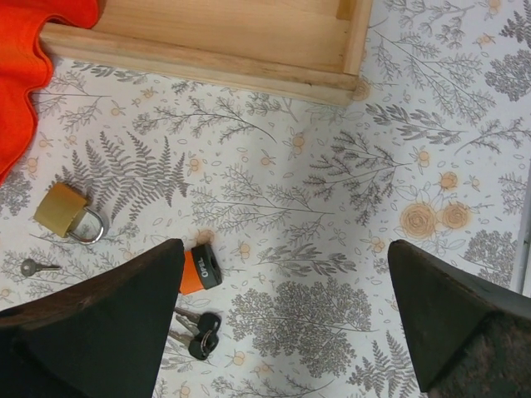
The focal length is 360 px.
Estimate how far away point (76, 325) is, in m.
0.075
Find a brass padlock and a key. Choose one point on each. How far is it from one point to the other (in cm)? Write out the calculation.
Brass padlock: at (62, 208), depth ≈ 37.6 cm
Key: at (31, 266), depth ≈ 39.1 cm
Offset across the image ≈ 7.8 cm
Depth offset = 39.1 - 37.6 = 1.5 cm
Distance = sqrt(offset across the image^2 + depth offset^2) = sqrt(7.8^2 + 1.5^2) = 7.9 cm
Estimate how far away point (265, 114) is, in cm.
39.7
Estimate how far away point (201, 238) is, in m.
0.391
